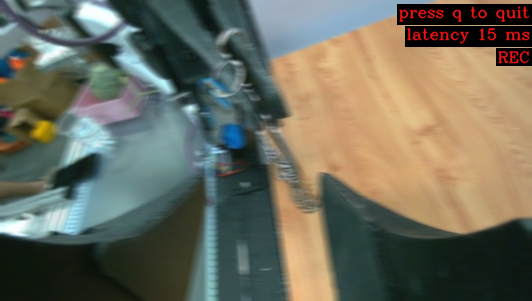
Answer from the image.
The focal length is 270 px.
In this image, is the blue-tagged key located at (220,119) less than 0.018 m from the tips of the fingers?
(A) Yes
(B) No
B
